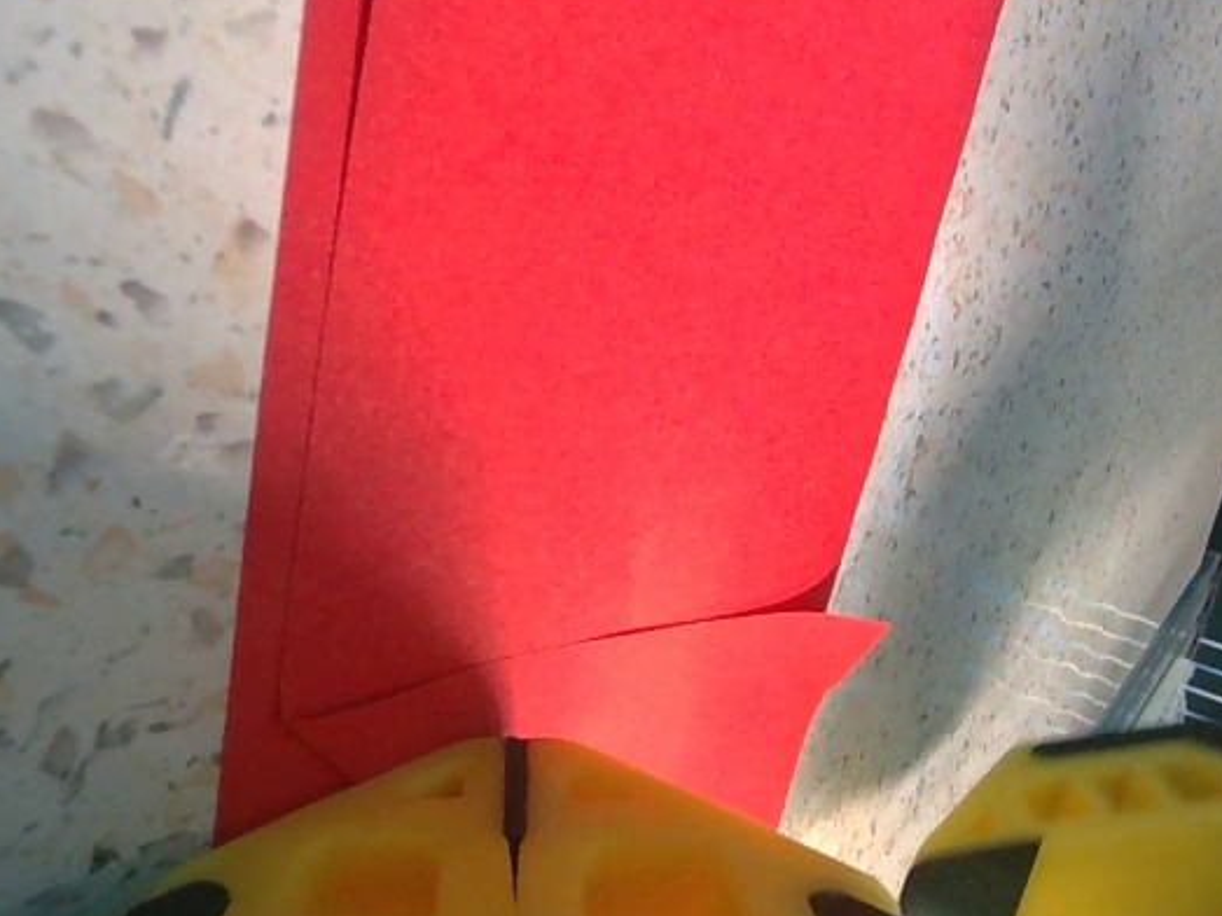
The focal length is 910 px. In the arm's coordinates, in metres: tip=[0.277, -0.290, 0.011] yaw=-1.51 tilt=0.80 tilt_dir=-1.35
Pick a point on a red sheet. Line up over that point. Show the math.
Red sheet: pixel (627, 148)
Going straight down, the gripper lands at: (500, 775)
Gap right in the picture: about 0.016 m
Gap up in the picture: about 0.062 m
Picture right, in the arm's axes = (cos(yaw), sin(yaw)) = (cos(-1.51), sin(-1.51)) = (0.061, -0.998)
Picture up, in the arm's axes = (-sin(yaw), cos(yaw)) = (0.998, 0.061)
Move = gap right * picture right + gap up * picture up = 0.016 * (0.061, -0.998) + 0.062 * (0.998, 0.061) = (0.063, -0.012) m
Target = tip + move = (0.277, -0.290) + (0.063, -0.012) = (0.340, -0.302) m
Distance to move = sqrt(0.063^2 + (-0.012)^2) = 0.064 m
Lined up already (within 0.02 m)? 0.064 >= 0.02, so no
